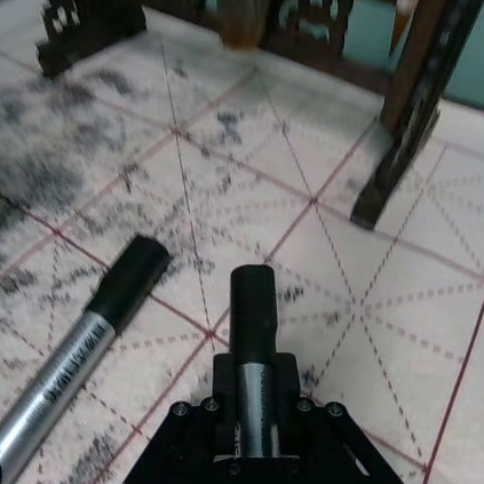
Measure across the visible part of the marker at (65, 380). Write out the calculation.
True span ≈ 1.6 cm
Endpoints: (44, 365), (77, 389)
Span in the image = √((77 - 44)² + (389 - 365)²) = 41 px
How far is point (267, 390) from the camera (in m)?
0.149
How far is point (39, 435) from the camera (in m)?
0.168
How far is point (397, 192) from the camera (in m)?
0.269
